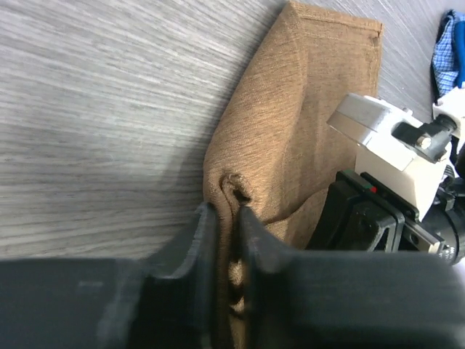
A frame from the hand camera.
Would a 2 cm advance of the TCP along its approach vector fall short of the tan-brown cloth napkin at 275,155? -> Yes
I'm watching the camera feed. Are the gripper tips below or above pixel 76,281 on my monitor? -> Above
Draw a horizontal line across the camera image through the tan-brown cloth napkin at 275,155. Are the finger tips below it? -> Yes
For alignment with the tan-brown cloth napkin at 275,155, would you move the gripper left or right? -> right
